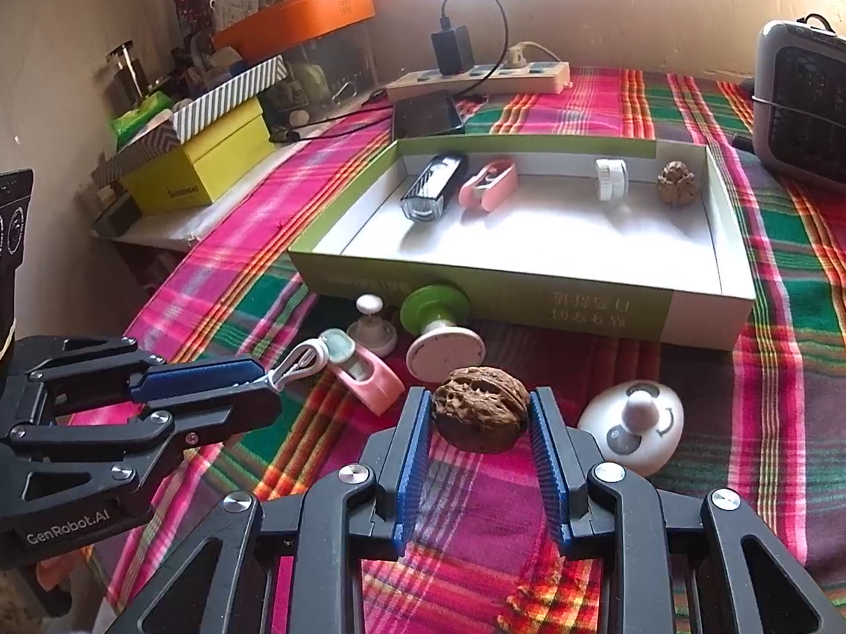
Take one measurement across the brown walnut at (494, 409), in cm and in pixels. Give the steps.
Actual size ≈ 2.8 cm
Opposite edges: (432, 409), (528, 409)
Size in the image = 528 − 432 = 96 px
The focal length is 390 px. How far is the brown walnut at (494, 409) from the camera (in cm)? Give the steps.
Distance from the camera = focal length × actual size ÷ size in the image = 390 × 2.8 ÷ 96 = 11.4 cm
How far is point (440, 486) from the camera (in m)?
0.142
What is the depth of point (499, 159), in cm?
28.1
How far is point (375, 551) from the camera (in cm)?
6.5
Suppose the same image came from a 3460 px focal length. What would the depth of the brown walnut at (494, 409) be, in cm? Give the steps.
Distance from the camera = focal length × actual size ÷ size in the image = 3460 × 2.8 ÷ 96 = 100.9 cm
